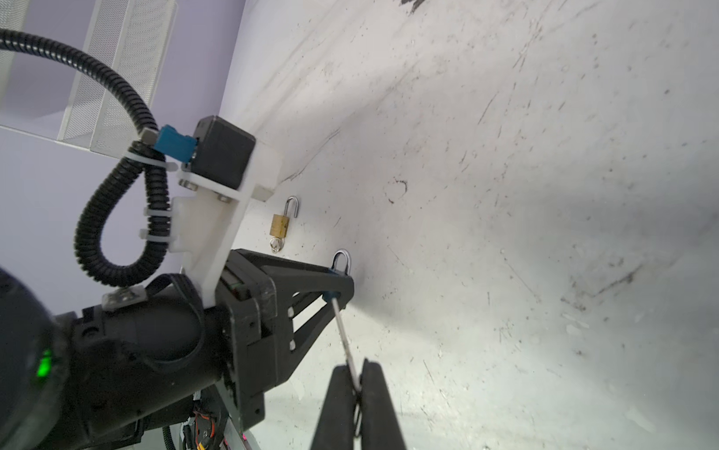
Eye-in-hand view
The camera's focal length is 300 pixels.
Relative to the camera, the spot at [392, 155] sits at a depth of 25 centimeters.
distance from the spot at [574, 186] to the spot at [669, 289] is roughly 6 centimeters
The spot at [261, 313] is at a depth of 16 centimeters.
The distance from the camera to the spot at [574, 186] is 16 centimeters.
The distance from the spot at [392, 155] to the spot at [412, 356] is 14 centimeters.
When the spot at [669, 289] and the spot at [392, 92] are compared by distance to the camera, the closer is the spot at [669, 289].
